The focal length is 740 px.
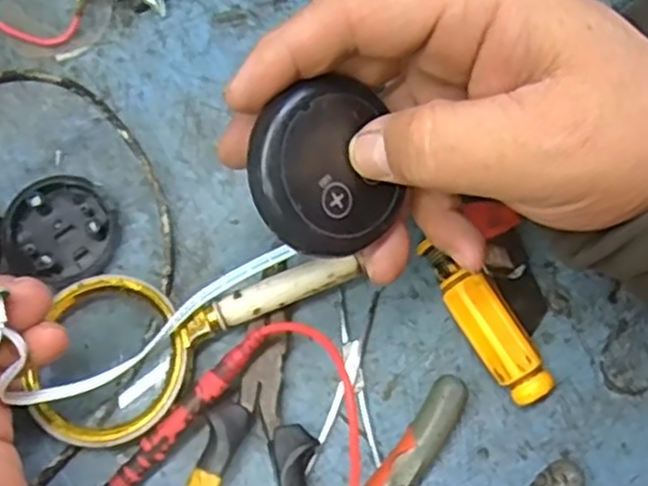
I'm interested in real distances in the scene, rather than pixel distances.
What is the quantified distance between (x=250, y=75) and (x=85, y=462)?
17.8 centimetres

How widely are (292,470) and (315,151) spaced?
12.9 centimetres

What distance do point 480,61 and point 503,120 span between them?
0.023 meters

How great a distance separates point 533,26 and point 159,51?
7.97 inches

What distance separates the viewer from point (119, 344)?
31.4cm

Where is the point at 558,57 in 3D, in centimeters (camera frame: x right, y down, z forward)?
(6.5, -5.1, 20.6)

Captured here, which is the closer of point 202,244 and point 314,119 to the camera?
point 314,119

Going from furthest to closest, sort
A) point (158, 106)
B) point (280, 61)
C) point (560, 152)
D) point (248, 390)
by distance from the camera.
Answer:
point (158, 106), point (248, 390), point (280, 61), point (560, 152)

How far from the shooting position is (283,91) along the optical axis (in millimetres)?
229

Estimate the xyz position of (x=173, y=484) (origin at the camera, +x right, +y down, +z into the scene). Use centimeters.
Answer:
(-6.1, 9.8, 30.2)

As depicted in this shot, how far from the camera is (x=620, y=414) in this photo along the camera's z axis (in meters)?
0.314

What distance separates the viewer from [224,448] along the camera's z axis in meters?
0.289

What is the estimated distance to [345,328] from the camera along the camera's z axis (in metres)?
0.319

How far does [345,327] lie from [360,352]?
12 millimetres

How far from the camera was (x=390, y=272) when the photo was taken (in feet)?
0.839

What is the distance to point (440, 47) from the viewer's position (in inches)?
8.64

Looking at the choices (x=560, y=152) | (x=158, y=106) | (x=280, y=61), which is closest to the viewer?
(x=560, y=152)

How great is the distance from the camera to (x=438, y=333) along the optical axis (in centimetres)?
32.1

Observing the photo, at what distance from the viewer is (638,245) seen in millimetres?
236

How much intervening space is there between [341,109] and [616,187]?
8.6 cm

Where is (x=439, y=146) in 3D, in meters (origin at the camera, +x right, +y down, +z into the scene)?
(0.033, -0.027, 0.211)

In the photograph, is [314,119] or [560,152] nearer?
[560,152]

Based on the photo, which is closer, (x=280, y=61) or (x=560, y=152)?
(x=560, y=152)
